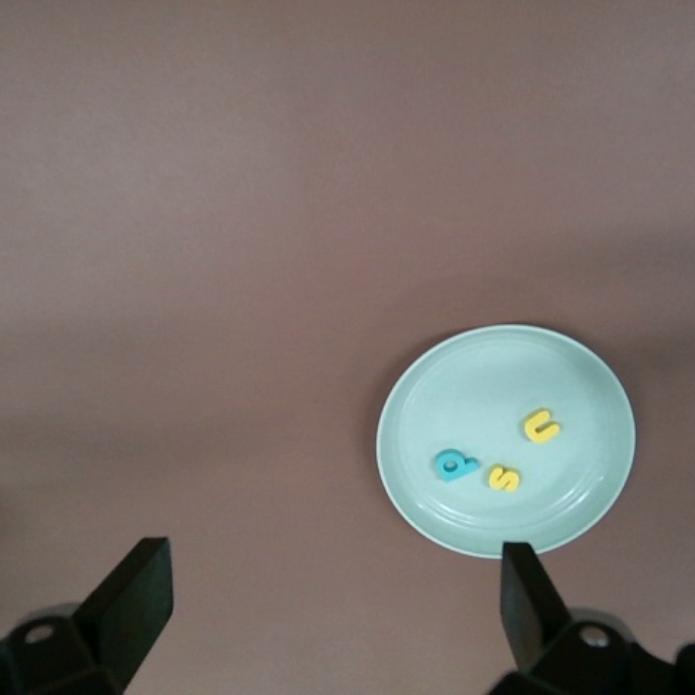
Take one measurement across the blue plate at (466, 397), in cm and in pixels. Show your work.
Actual size: about 19.6 cm
Edge pixels: (377, 441), (634, 441)
Size in the image = 634 - 377 = 257 px
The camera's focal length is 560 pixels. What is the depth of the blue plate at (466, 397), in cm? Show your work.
Distance = focal length * actual size / size in the image = 560 * 19.6 / 257 = 42.7 cm
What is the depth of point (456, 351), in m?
0.429
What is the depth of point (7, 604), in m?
0.535
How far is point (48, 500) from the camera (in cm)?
50.0
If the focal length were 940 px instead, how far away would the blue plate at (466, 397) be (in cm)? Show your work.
Distance = focal length * actual size / size in the image = 940 * 19.6 / 257 = 71.7 cm
